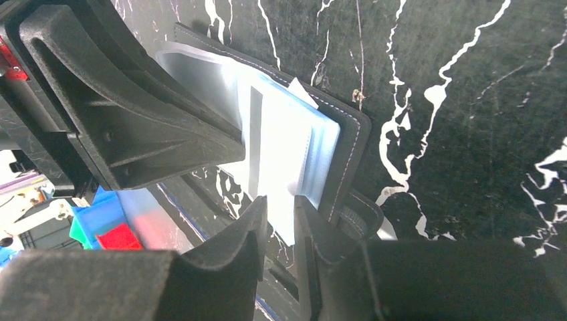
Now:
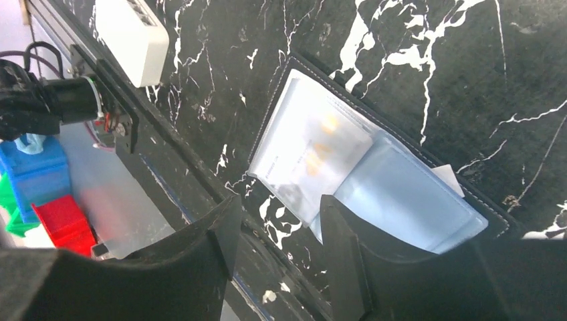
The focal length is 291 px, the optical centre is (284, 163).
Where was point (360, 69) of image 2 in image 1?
[221, 15]
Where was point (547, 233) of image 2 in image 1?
[396, 120]
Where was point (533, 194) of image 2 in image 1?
[369, 79]
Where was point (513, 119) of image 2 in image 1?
[324, 5]
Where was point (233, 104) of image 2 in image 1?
hidden
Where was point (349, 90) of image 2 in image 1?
[221, 41]
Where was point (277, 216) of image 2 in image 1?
[228, 189]
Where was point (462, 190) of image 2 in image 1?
[315, 101]
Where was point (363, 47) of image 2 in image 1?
out of view
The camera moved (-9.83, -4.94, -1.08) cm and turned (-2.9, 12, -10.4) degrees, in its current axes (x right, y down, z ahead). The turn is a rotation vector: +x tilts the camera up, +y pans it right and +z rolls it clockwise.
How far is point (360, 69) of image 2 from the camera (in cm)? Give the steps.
In image 1: (221, 15)
Lens distortion: small
Without the rotation = (221, 15) rotated by (2.9, -12, 10.4) degrees = (183, -30)
Shift in x = 183 - 360 = -177 px
Pixels from centre = 183 - 284 = -101 px
Depth = (focal length * move right - pixels from centre * move ahead) / shift = (291 * (-9.83) - (-101) * (-1.08)) / (-177) = (-2860.53 - 109.08) / (-177) = -2969.61 / (-177) = 16.8 cm
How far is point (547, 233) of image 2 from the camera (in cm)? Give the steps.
In image 1: (396, 120)
Lens distortion: small
Without the rotation = (396, 120) rotated by (2.9, -12, 10.4) degrees = (338, 122)
Shift in x = 338 - 547 = -209 px
Pixels from centre = 338 - 284 = 54 px
Depth = (focal length * move right - pixels from centre * move ahead) / shift = (291 * (-9.83) - 54 * (-1.08)) / (-209) = (-2860.53 - (-58.32)) / (-209) = -2802.21 / (-209) = 13.4 cm
